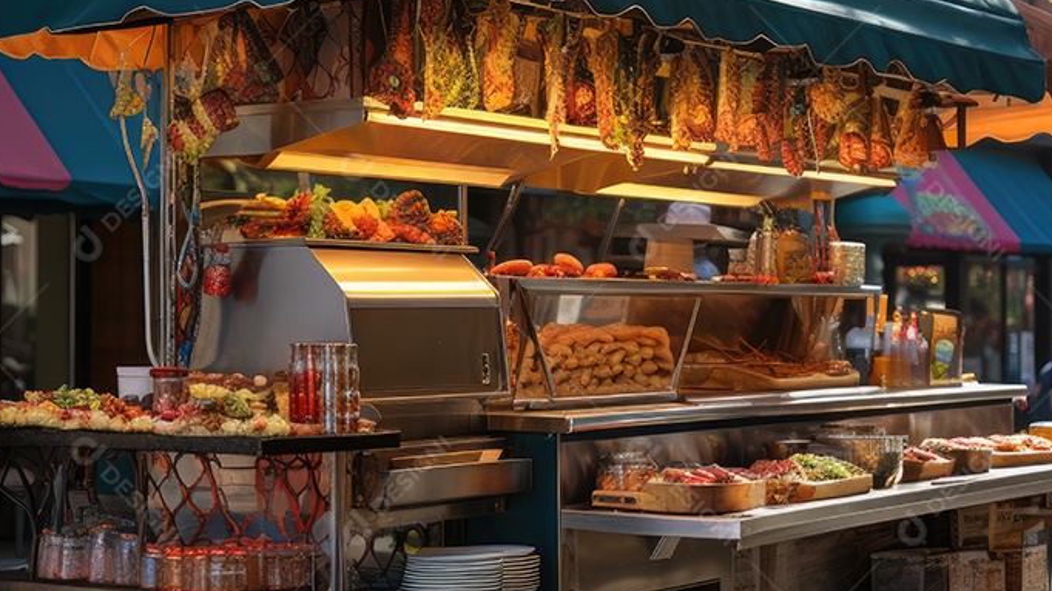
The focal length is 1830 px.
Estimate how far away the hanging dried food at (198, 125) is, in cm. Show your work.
Endpoints: (196, 97), (196, 162)
True size ≈ 26.5 cm
Size in the image = 162 − 97 = 65 px
Distance from the camera = focal length × true size / size in the image = 1830 × 26.5 / 65 = 746.1 cm
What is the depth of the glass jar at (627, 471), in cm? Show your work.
Endpoints: (596, 471), (658, 472)
True size ≈ 24.2 cm
Size in the image = √((658 − 596)² + (472 − 471)²) = 62 px
Distance from the camera = focal length × true size / size in the image = 1830 × 24.2 / 62 = 714.3 cm
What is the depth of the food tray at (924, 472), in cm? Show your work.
Endpoints: (902, 470), (954, 468)
True size ≈ 25.2 cm
Size in the image = √((954 − 902)² + (470 − 468)²) = 52 px
Distance from the camera = focal length × true size / size in the image = 1830 × 25.2 / 52 = 886.8 cm
